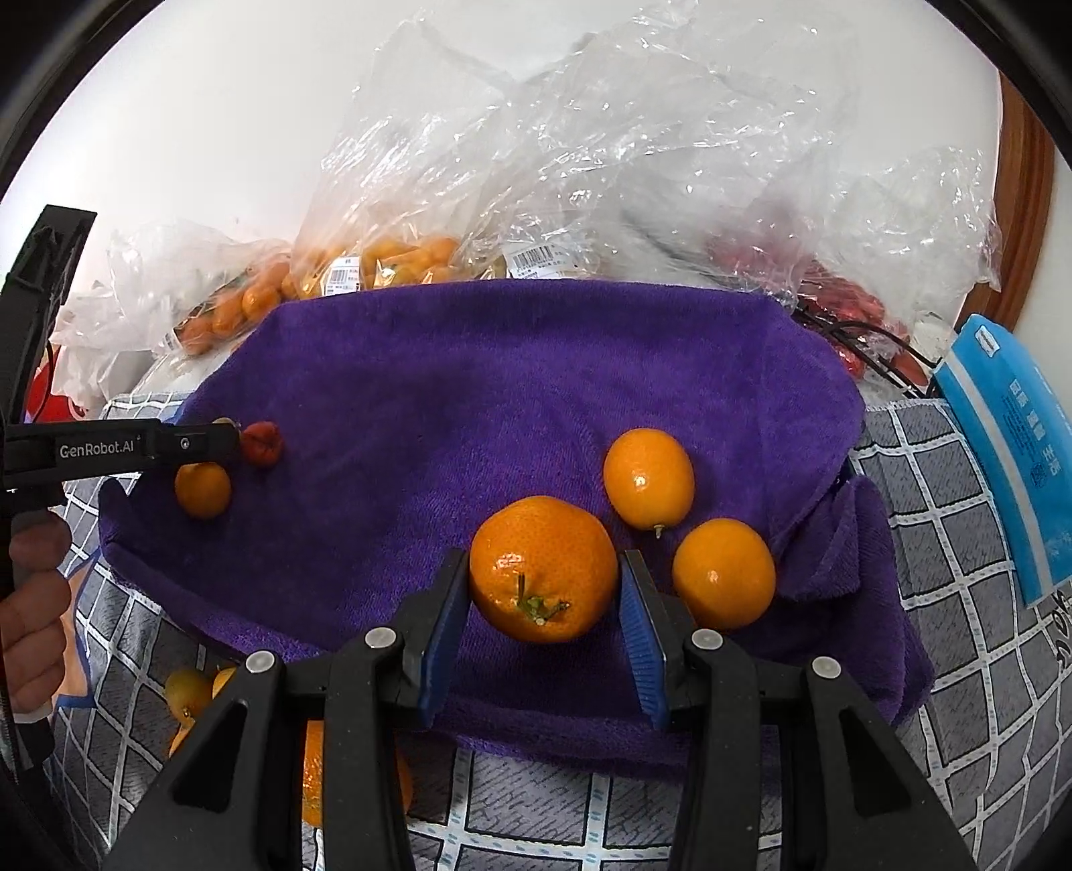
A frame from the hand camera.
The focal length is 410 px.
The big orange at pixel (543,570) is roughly 1.6 inches across.
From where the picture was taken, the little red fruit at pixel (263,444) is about 6.8 inches away.
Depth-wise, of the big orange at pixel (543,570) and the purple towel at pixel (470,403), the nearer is the big orange.
